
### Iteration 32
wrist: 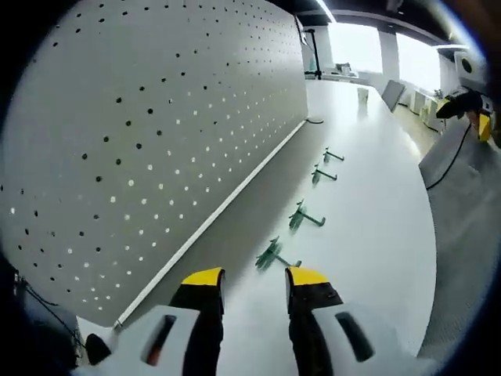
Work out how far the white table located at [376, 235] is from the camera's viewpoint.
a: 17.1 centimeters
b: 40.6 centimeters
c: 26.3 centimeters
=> a: 17.1 centimeters
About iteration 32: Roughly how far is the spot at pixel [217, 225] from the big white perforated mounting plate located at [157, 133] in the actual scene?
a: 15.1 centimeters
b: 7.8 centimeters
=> a: 15.1 centimeters

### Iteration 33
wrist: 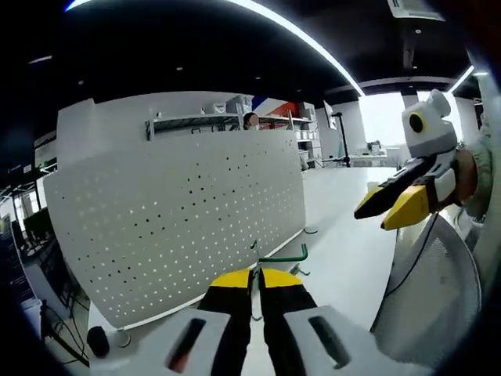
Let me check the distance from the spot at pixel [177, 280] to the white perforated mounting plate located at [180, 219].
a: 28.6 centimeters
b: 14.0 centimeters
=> b: 14.0 centimeters
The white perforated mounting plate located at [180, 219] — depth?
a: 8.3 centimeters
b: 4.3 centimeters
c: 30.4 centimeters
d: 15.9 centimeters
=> c: 30.4 centimeters
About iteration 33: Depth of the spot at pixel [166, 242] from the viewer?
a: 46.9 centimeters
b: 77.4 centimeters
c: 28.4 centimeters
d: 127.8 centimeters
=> c: 28.4 centimeters
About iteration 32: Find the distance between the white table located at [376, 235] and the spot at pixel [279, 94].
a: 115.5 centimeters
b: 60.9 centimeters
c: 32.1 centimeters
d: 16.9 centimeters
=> c: 32.1 centimeters

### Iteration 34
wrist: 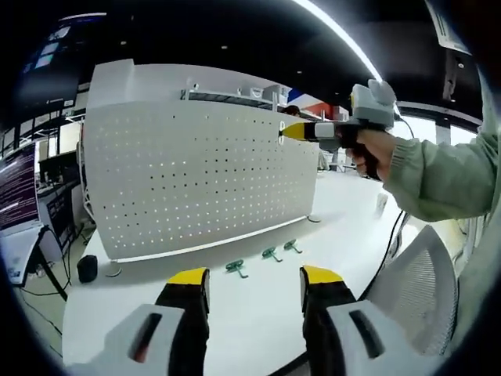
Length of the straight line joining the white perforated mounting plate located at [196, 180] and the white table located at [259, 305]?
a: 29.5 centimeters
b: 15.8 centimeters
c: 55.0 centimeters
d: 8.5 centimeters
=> a: 29.5 centimeters
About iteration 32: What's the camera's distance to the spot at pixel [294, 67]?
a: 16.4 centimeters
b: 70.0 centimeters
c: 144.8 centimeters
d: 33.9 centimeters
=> d: 33.9 centimeters
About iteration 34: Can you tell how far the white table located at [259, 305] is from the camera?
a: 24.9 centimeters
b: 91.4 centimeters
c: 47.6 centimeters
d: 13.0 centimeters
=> a: 24.9 centimeters
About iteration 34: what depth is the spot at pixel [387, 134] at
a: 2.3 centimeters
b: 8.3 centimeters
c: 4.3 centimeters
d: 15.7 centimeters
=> d: 15.7 centimeters
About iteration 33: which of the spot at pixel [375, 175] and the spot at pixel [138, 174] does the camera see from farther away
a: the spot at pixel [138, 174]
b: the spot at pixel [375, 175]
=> b: the spot at pixel [375, 175]
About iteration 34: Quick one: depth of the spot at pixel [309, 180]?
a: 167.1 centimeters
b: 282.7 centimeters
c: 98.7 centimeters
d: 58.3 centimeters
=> d: 58.3 centimeters
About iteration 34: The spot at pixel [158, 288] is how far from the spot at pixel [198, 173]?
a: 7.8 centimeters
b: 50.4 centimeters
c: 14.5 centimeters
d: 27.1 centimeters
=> d: 27.1 centimeters
